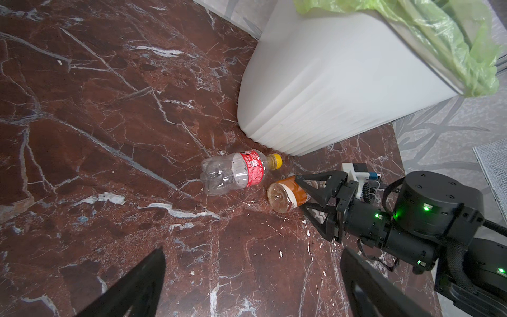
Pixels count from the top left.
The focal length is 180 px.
1. What's the forward offset of the red label from the fingertips along the tool axis?
[1] 64 centimetres
[2] 13 centimetres
[3] 22 centimetres
[4] 37 centimetres
3
2. Would the tool's pointing direction hit within 3 centimetres of the red label?
[1] No
[2] Yes
1
